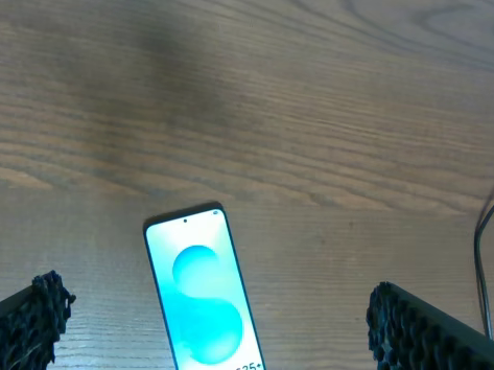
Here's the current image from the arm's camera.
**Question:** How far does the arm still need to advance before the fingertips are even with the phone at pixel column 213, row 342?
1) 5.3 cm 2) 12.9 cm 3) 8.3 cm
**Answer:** 2

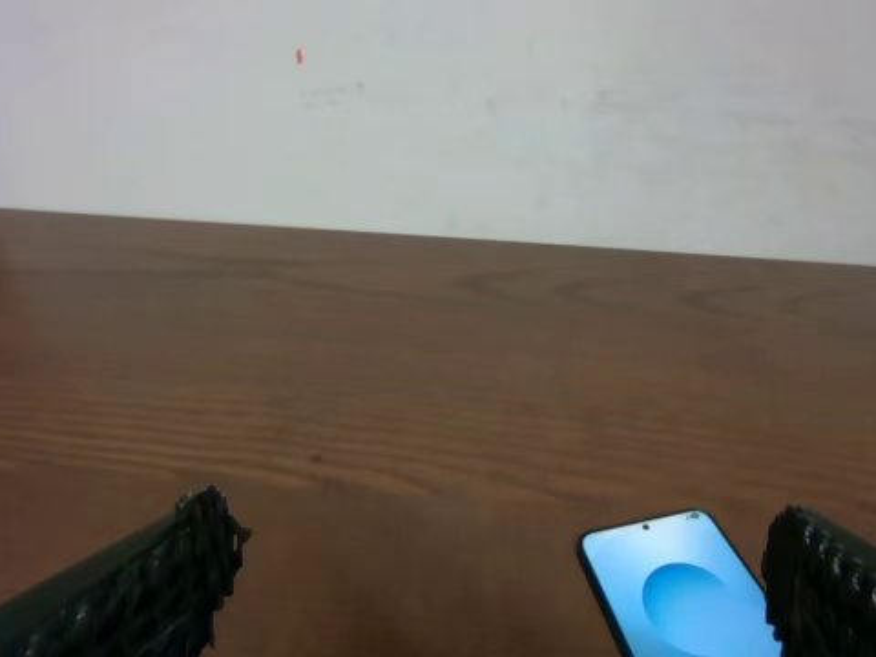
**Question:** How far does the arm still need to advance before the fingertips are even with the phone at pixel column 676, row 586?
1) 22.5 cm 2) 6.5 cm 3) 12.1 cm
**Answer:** 3

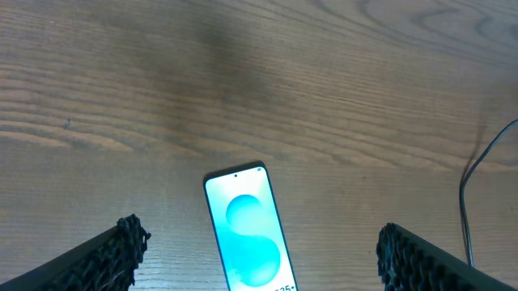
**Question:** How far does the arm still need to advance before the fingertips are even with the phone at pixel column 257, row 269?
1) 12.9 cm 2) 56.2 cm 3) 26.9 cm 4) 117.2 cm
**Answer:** 1

